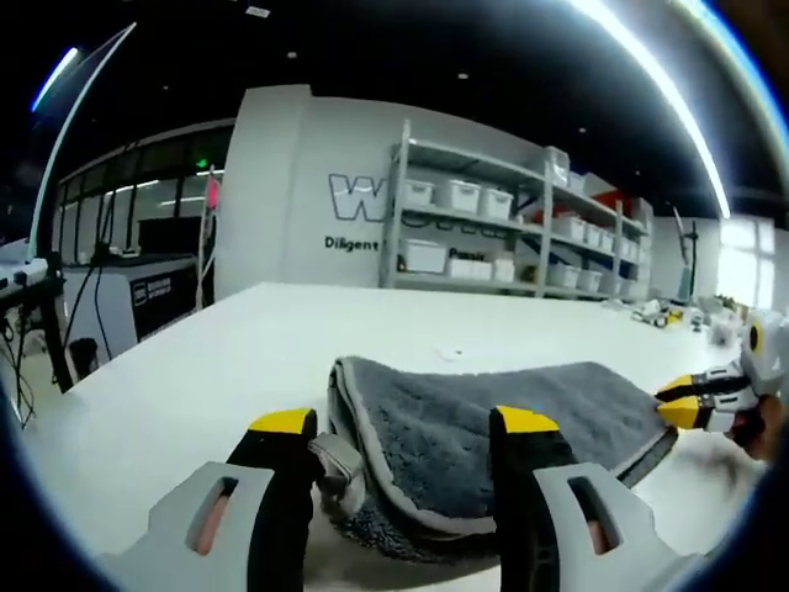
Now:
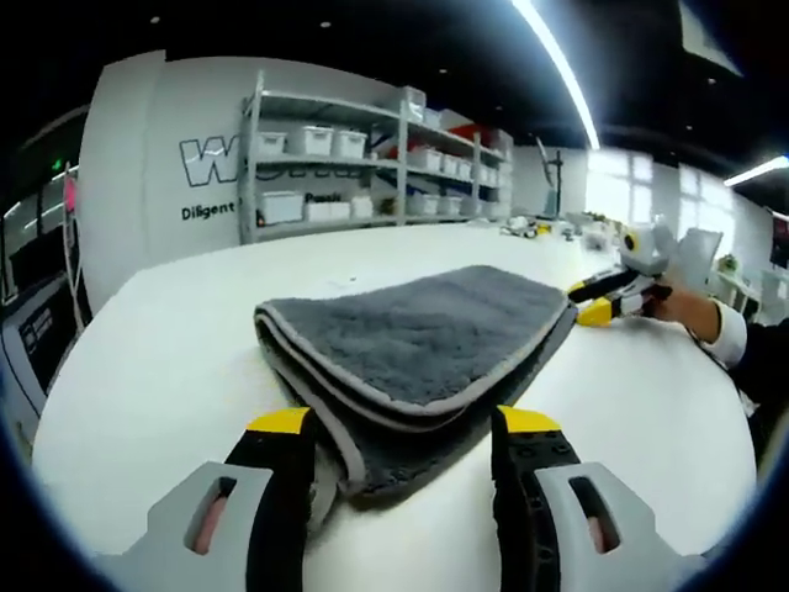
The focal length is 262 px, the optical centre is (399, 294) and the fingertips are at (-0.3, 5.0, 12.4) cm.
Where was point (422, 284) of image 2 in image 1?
[519, 377]
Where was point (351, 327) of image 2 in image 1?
[412, 405]
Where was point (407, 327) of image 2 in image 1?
[467, 427]
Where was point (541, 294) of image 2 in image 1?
[641, 412]
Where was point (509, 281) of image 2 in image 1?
[614, 390]
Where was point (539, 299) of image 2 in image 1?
[636, 418]
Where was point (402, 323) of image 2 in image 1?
[465, 421]
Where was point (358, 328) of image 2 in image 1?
[417, 409]
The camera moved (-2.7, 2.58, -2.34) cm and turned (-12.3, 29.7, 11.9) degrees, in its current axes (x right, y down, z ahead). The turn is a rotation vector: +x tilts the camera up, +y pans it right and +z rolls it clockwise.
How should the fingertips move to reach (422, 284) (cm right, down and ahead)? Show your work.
Same point in image 1: (519, 377)
Lens distortion: too large to triangulate
Depth by eye ≈ 30.3 cm
Right of the camera = (x - centre x) * depth / focal length = (422 - 399) * 30.3 / 262 = 2.7 cm
Down from the camera = (y - centre y) * depth / focal length = (284 - 294) * 30.3 / 262 = -1.2 cm
Offset = (right, down, depth) - fingertips = (2.7, -1.2, 30.3) - (-0.3, 5.0, 12.4) = (3.0, -6.2, 17.9) cm
Between the fingers? no
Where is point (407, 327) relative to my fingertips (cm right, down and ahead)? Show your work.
Same point in image 1: (467, 427)
Lens distortion: too large to triangulate
Depth by eye ≈ 19.0 cm
Right of the camera = (x - centre x) * depth / focal length = (407 - 399) * 19.0 / 262 = 0.6 cm
Down from the camera = (y - centre y) * depth / focal length = (327 - 294) * 19.0 / 262 = 2.4 cm
Offset = (right, down, depth) - fingertips = (0.6, 2.4, 19.0) - (-0.3, 5.0, 12.4) = (0.9, -2.6, 6.6) cm
Between the fingers? no
